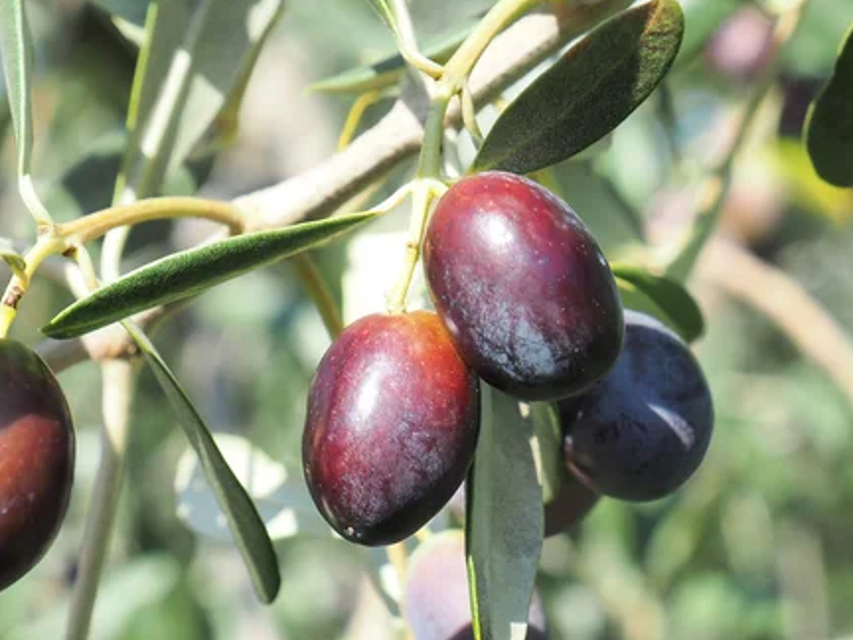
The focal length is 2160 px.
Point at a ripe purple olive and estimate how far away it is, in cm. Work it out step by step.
Position in the image: (389, 427)
Edge pixels: (366, 544), (411, 313)
Size in the image = sqrt((411 - 366)^2 + (544 - 313)^2) = 235 px
True size: about 2.2 cm
Distance from the camera = focal length * true size / size in the image = 2160 * 2.2 / 235 = 20.2 cm
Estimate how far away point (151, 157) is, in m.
0.279
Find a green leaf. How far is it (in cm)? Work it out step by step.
Position in the image: (194, 275)
Edge pixels: (44, 330), (372, 216)
Size in the image = sqrt((372 - 44)^2 + (330 - 216)^2) = 347 px
True size: about 3.2 cm
Distance from the camera = focal length * true size / size in the image = 2160 * 3.2 / 347 = 19.9 cm
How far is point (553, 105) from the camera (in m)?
0.216
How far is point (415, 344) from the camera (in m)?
0.206
